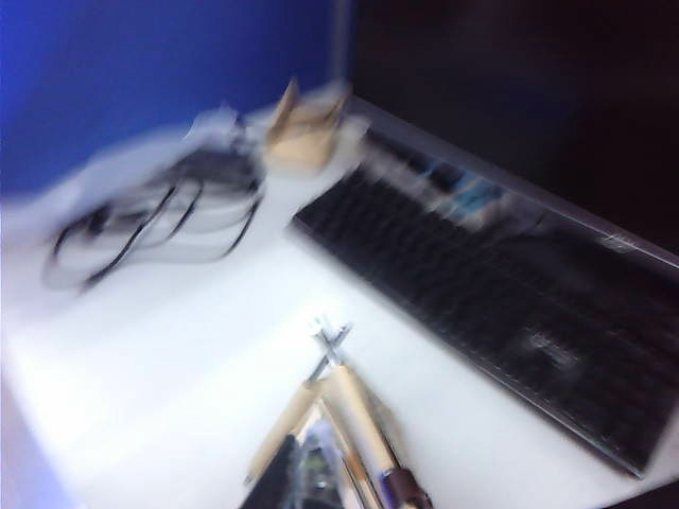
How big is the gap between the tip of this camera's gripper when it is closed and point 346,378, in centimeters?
21.1

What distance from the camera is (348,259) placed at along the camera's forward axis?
0.540 meters

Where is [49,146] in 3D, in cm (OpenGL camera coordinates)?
(-35.7, 12.8, -58.5)

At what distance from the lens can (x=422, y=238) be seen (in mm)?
559

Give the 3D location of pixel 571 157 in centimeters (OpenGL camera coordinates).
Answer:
(20.0, 8.5, -42.9)

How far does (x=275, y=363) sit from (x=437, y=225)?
0.811ft

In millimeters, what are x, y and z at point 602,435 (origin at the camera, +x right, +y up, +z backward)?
(216, -154, -409)

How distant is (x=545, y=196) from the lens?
1.527 ft

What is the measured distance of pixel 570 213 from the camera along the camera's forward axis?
0.455 metres

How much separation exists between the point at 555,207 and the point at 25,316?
541mm

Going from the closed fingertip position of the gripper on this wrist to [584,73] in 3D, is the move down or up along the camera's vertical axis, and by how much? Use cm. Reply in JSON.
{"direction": "up", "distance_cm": 17.9}

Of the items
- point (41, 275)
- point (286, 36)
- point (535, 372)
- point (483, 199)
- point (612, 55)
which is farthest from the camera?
point (286, 36)

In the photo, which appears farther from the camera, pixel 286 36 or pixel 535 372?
pixel 286 36

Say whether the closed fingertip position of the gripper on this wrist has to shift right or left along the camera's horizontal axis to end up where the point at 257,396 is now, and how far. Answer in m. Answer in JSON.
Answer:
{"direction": "left", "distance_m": 0.073}

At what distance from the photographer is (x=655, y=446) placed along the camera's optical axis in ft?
1.311

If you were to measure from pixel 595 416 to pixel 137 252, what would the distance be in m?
0.504

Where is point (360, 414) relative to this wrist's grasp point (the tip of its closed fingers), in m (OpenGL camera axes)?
(0.018, -0.059, -0.191)

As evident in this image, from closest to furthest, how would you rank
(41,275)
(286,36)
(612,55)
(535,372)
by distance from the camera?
(612,55), (535,372), (41,275), (286,36)

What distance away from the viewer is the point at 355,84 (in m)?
0.557

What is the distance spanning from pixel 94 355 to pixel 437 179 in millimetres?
467

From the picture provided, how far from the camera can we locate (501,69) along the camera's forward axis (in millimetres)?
430

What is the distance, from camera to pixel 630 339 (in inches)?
18.22

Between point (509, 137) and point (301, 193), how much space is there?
299mm

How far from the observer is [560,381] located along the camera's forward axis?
1.448 feet

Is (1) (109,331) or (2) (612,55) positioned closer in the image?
(2) (612,55)

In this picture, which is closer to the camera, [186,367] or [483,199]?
[186,367]

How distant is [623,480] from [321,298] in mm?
326
